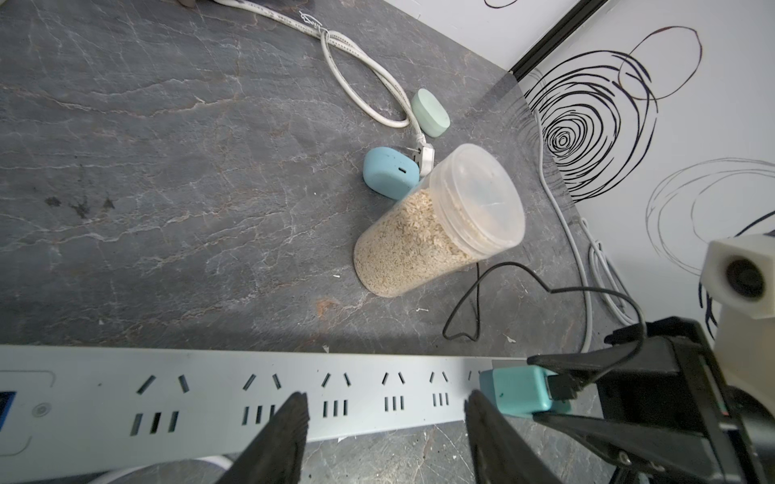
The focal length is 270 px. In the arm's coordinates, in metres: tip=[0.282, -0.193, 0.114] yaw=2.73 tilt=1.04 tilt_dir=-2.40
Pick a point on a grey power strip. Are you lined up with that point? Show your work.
Grey power strip: pixel (101, 409)
Where the gripper would land, going straight down: (290, 390)
Offset right in the picture: about -0.086 m
Offset up in the picture: about -0.004 m
Picture right, in the arm's axes = (cos(yaw), sin(yaw)) = (cos(2.73), sin(2.73)) = (-0.916, 0.400)
Picture up, in the arm's axes = (-sin(yaw), cos(yaw)) = (-0.400, -0.916)
Move = offset right * picture right + offset up * picture up = -0.086 * (-0.916, 0.400) + (-0.004) * (-0.400, -0.916) = (0.080, -0.031) m
Target = tip + move = (0.282, -0.193) + (0.080, -0.031) = (0.362, -0.224) m
Distance to move = sqrt(0.080^2 + (-0.031)^2) = 0.086 m
Lined up (within 0.02 m)? 0.086 >= 0.02, so no
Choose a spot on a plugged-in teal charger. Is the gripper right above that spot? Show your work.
Plugged-in teal charger: pixel (515, 389)
Where the gripper would land, going straight down: (290, 390)
Offset right in the picture: about 0.137 m
Offset up in the picture: about 0.000 m
Picture right, in the arm's axes = (cos(yaw), sin(yaw)) = (cos(2.73), sin(2.73)) = (-0.916, 0.400)
Picture up, in the arm's axes = (-sin(yaw), cos(yaw)) = (-0.400, -0.916)
Move = offset right * picture right + offset up * picture up = 0.137 * (-0.916, 0.400) + 0.000 * (-0.400, -0.916) = (-0.125, 0.055) m
Target = tip + move = (0.282, -0.193) + (-0.125, 0.055) = (0.157, -0.138) m
Distance to move = sqrt((-0.125)^2 + 0.055^2) = 0.137 m
Lined up (within 0.02 m)? 0.137 >= 0.02, so no
